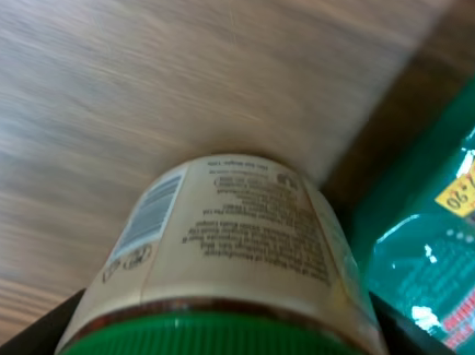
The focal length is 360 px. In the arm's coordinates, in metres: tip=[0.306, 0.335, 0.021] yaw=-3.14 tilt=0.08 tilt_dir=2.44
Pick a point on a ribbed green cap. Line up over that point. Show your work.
Ribbed green cap: pixel (174, 343)
Going straight down, the gripper lands at: (220, 235)
Error right in the picture ≈ -0.010 m
Error up in the picture ≈ 0.028 m (as if seen from straight overhead; perspective puts the point's pixel below the landing spot)
Picture right, in the arm's axes = (cos(yaw), sin(yaw)) = (cos(-3.14), sin(-3.14)) = (-1.000, -0.002)
Picture up, in the arm's axes = (-sin(yaw), cos(yaw)) = (0.002, -1.000)
Move = error right × picture right + error up × picture up = -0.010 × (-1.000, -0.002) + 0.028 × (0.002, -1.000) = (0.010, -0.028) m
Target = tip + move = (0.306, 0.335) + (0.010, -0.028) = (0.316, 0.307) m
Distance to move = √(0.010² + (-0.028)²) = 0.030 m
Lined up to begin with (within 0.02 m)? 0.030 ≥ 0.02, so no
